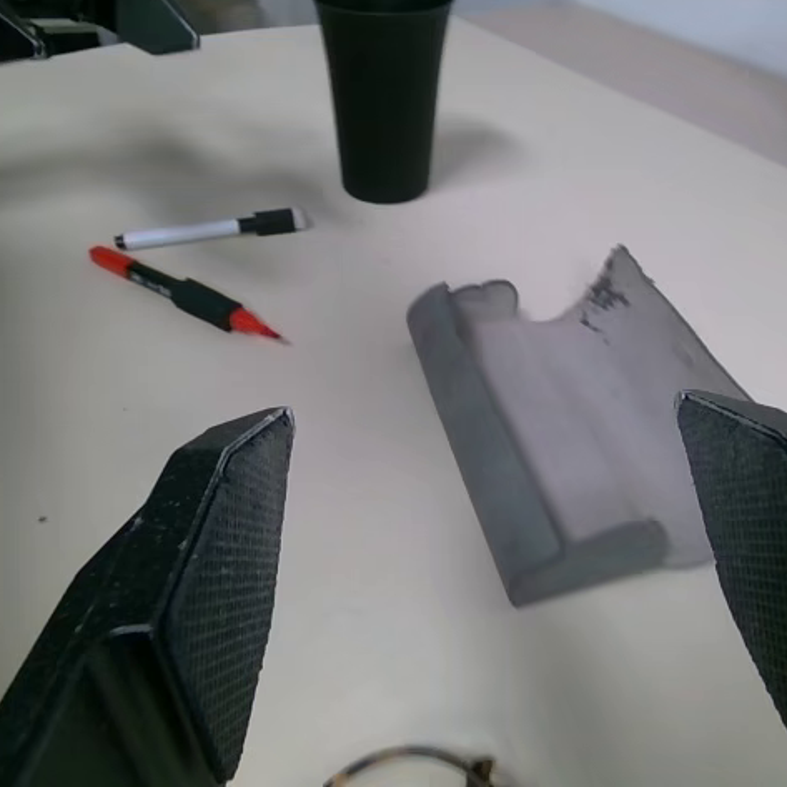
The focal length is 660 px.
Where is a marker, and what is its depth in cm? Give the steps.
Pixel: (272, 222)
Edge pixels: (115, 245), (306, 218)
Apparent size = √((306 - 115)² + (245 - 218)²) = 193 px
True size ≈ 11.2 cm
Distance from the camera = focal length × true size / apparent size = 660 × 11.2 / 193 = 38.3 cm
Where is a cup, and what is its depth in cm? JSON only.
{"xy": [380, 80], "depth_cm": 36.8}
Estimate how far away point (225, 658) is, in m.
0.07
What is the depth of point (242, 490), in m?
0.08
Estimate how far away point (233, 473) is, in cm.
7.5
